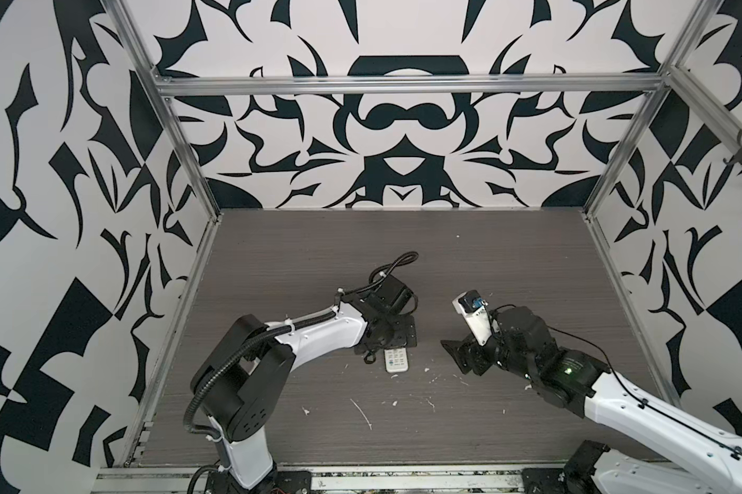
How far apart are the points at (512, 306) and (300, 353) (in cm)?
33.6
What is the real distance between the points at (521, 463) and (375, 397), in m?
0.319
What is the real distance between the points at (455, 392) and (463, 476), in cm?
16.2
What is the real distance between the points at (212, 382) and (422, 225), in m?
0.915
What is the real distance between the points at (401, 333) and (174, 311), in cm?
64.2
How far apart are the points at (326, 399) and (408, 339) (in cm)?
22.9
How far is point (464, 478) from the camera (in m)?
0.779
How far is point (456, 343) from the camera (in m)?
0.715
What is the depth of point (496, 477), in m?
0.778
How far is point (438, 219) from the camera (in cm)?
123.9
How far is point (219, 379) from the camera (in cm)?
48.1
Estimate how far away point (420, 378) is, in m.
0.899
